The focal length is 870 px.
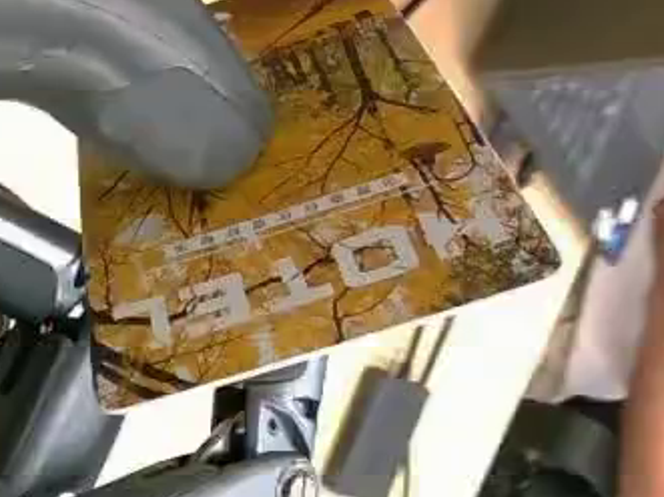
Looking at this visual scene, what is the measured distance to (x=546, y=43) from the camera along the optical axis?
0.430 metres

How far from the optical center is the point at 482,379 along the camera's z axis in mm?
592

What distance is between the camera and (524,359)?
0.638 metres

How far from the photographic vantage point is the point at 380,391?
469 millimetres

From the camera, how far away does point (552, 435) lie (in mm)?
959

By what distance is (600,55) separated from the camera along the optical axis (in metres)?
0.393

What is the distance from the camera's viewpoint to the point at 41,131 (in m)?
0.281

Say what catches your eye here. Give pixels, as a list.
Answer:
- card [336,213]

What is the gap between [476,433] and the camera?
60.5cm
